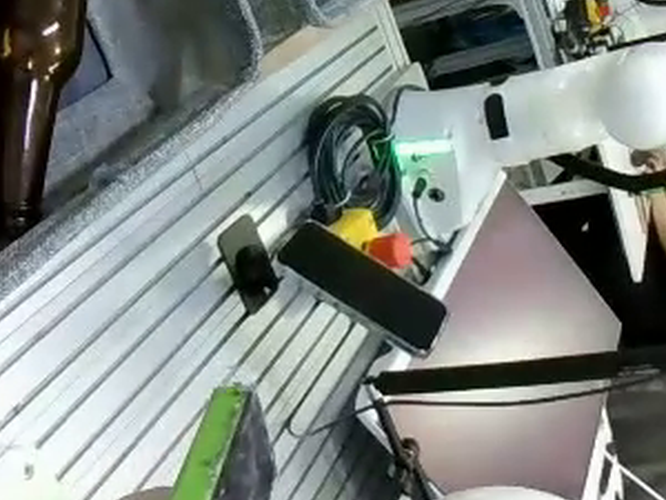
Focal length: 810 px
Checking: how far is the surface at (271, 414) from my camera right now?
about 77.9 centimetres

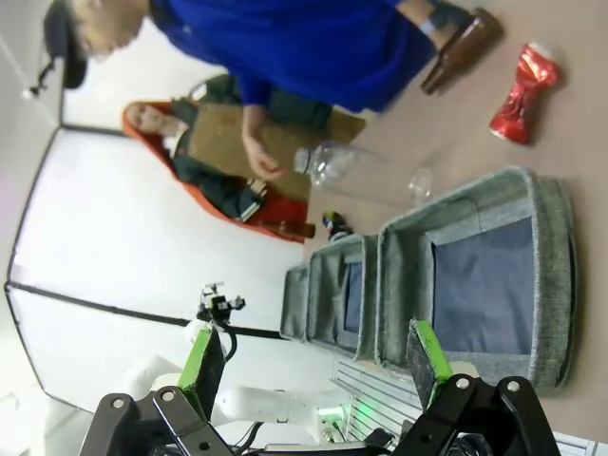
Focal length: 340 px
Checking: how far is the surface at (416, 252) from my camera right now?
about 52.3 centimetres

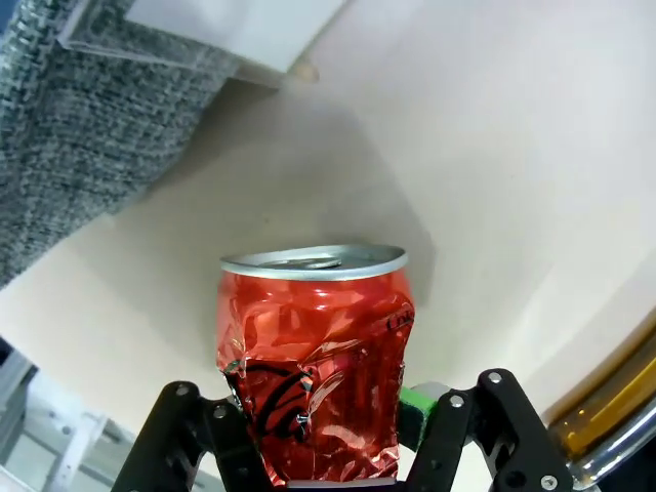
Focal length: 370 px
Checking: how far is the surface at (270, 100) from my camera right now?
about 10.8 centimetres

